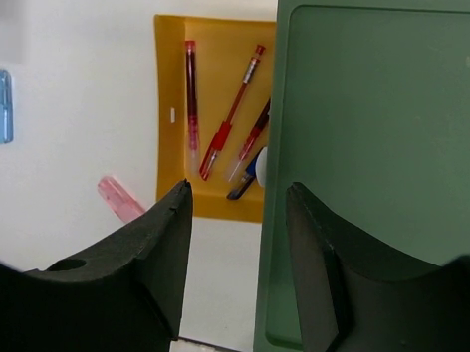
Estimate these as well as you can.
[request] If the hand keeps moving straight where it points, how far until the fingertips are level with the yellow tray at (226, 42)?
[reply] 24 centimeters.
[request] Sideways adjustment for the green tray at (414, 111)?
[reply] 7 centimeters to the right.
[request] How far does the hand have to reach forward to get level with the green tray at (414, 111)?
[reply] 3 centimeters.
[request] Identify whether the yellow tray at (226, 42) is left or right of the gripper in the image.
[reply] Left.
